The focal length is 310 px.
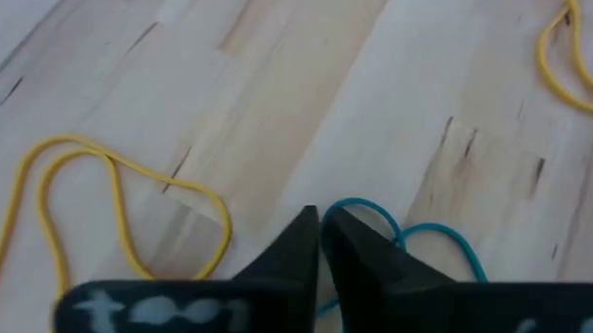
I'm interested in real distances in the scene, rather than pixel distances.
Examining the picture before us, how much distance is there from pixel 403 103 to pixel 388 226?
0.046 metres

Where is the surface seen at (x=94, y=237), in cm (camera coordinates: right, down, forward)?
(-6.9, 2.4, 10.6)

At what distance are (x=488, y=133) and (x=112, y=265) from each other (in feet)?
0.458

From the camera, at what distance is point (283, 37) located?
0.124 meters

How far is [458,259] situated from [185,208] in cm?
9.4

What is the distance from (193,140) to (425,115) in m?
0.086

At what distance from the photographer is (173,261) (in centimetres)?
10.4

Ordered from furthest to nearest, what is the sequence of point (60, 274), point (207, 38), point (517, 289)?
point (207, 38), point (60, 274), point (517, 289)

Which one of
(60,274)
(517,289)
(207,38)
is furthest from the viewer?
(207,38)

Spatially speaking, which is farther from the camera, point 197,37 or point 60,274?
point 197,37

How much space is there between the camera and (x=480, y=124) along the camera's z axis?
114 millimetres

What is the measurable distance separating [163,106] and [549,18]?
0.513 feet

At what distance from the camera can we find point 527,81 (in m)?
0.118

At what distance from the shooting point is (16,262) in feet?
0.343

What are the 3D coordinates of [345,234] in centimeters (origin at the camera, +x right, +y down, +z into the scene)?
(1.3, 1.8, 8.3)

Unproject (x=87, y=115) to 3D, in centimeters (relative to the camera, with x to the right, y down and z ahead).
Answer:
(-7.9, -1.9, 11.7)

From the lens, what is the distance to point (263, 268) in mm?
65

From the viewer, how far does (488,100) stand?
0.116m

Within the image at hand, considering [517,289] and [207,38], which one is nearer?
[517,289]

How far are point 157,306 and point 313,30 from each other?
0.116 m

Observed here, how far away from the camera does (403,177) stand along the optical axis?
110 mm

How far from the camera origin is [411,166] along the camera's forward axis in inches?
4.35
